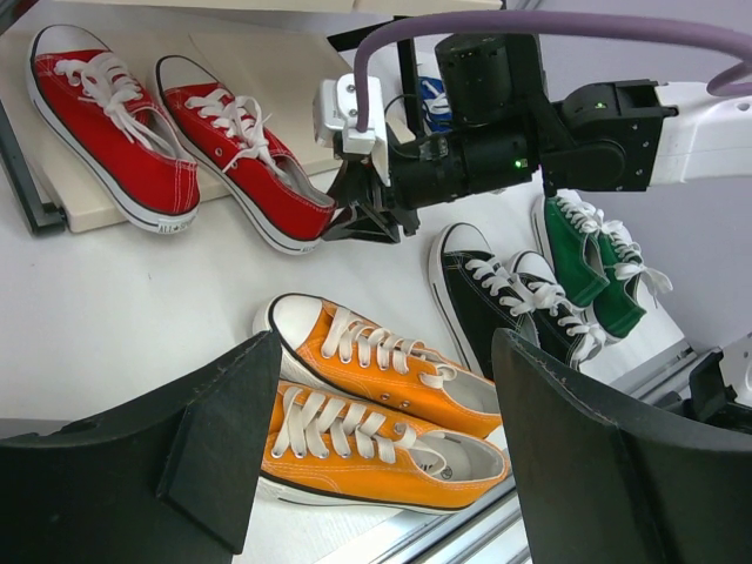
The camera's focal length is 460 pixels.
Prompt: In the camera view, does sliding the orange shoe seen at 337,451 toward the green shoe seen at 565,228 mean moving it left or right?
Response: right

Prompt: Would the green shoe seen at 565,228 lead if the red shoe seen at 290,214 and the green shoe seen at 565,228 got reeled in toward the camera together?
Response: no

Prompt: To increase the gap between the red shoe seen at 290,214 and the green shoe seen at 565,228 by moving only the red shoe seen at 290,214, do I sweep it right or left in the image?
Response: left

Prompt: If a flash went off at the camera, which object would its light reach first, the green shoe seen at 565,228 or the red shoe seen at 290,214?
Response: the red shoe

